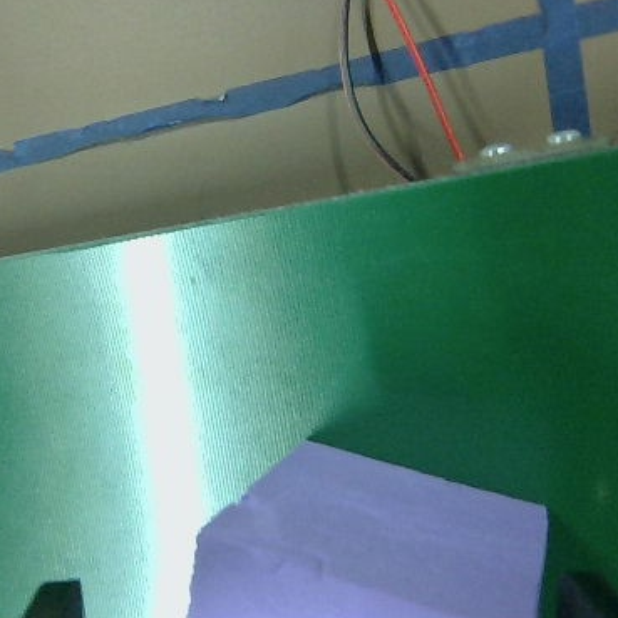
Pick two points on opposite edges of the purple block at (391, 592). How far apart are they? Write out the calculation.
Actual size: about 5.9 cm
Endpoints: (195, 573), (537, 607)
Apparent size = sqrt((537 - 195)^2 + (607 - 573)^2) = 344 px
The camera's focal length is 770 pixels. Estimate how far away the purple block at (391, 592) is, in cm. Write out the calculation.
Distance = focal length * actual size / apparent size = 770 * 5.9 / 344 = 13.2 cm
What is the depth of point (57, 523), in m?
0.222
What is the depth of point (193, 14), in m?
0.262
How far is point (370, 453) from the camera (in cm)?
18.6
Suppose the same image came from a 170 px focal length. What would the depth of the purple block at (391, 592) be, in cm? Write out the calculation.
Distance = focal length * actual size / apparent size = 170 * 5.9 / 344 = 2.9 cm
